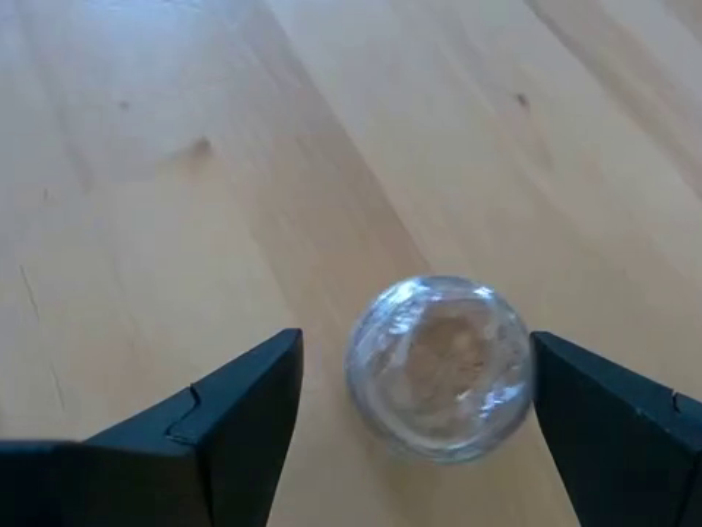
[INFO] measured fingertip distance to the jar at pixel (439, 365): 2 centimetres
